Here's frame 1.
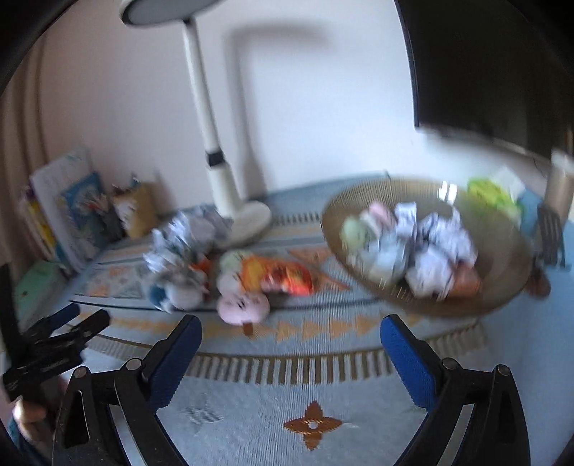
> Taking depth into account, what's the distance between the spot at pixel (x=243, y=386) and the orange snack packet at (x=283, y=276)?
Around 12.4 centimetres.
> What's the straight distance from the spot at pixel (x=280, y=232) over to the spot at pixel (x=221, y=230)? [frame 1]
Roughly 10.0 centimetres.
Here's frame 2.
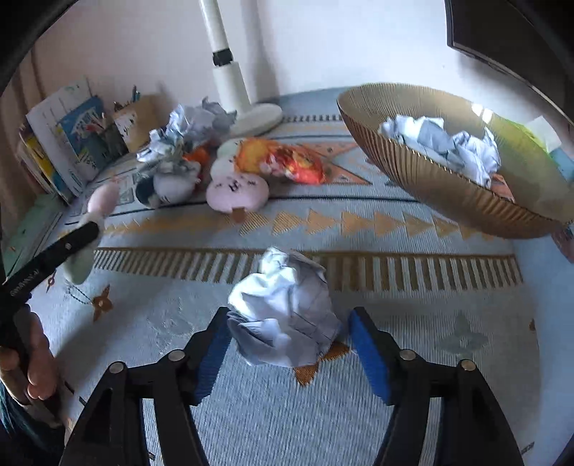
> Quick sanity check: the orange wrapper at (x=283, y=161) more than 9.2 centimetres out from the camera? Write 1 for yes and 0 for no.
1
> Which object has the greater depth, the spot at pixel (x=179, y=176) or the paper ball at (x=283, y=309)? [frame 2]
Probably the spot at pixel (x=179, y=176).
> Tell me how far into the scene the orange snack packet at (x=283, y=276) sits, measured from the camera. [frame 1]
24.3 centimetres from the camera.
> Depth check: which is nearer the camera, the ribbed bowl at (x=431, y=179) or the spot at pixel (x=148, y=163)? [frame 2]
Closer: the ribbed bowl at (x=431, y=179)
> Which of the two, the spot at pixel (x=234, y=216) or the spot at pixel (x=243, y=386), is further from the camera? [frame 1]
The spot at pixel (x=234, y=216), I'd say.
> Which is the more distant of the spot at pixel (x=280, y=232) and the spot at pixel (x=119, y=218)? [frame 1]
The spot at pixel (x=119, y=218) is the farther one.
